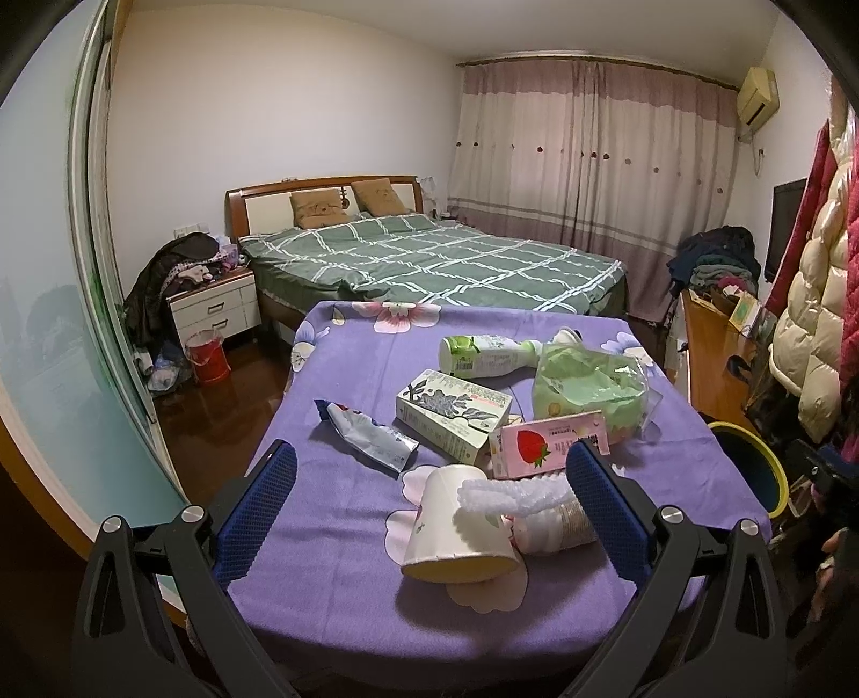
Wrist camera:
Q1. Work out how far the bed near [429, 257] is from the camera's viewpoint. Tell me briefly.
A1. From where the picture was taken, the bed near [429, 257] is about 176.5 centimetres away.

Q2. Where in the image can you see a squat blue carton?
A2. This image doesn't seem to have a squat blue carton in it.

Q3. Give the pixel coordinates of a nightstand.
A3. [214, 308]

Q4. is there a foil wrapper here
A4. Yes.

